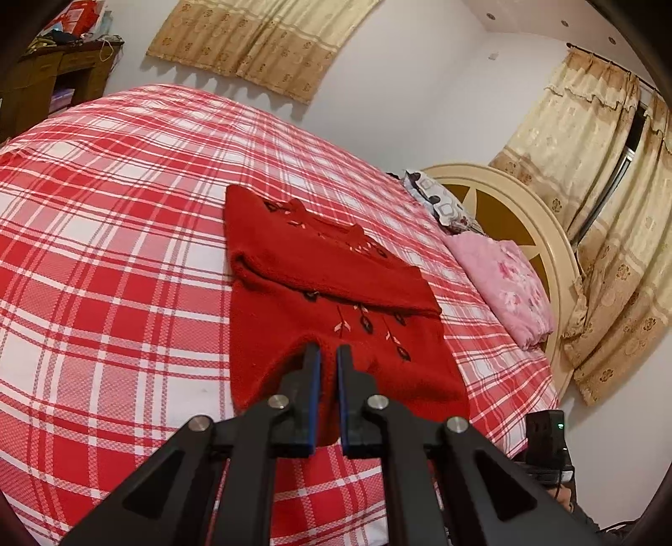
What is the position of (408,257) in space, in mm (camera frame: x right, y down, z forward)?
(190, -70, 591)

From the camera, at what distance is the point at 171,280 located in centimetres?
21.1

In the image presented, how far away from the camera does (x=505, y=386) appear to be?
0.390 metres

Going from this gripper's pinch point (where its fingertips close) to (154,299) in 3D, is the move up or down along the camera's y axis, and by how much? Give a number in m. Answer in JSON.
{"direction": "up", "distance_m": 0.023}

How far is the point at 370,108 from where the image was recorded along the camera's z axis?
70.73 inches

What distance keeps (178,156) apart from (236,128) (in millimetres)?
350

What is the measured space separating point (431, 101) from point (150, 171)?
243.3 centimetres

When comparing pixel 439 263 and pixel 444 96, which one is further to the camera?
pixel 444 96

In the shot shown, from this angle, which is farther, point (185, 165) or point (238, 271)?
point (185, 165)

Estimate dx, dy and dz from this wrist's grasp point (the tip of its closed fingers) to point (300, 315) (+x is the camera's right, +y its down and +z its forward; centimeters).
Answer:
(-2.7, -0.6, 12.3)

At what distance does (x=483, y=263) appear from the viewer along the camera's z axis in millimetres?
826

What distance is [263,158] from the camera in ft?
1.798

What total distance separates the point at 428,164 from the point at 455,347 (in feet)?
5.762

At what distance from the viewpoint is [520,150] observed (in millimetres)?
1039

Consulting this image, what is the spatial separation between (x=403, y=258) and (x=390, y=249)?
39mm

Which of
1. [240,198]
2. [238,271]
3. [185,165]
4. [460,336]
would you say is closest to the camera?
[238,271]

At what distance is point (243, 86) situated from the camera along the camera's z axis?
4.739 ft

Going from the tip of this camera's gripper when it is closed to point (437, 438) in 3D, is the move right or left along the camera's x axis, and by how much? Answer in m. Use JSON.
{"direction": "right", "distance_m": 0.034}

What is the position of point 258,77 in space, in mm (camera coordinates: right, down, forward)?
(-516, -1549, 1382)

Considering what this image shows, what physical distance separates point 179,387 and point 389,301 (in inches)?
11.02

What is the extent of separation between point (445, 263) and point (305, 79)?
1749mm

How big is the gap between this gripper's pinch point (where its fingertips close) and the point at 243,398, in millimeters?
94

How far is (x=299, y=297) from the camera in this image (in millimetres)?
266

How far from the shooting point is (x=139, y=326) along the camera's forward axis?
16.4 centimetres

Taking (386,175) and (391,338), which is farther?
(386,175)

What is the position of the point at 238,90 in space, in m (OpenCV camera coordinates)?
(-0.689, -1.505, 1.456)

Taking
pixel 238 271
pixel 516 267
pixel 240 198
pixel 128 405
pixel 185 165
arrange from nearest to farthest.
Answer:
1. pixel 128 405
2. pixel 238 271
3. pixel 240 198
4. pixel 185 165
5. pixel 516 267
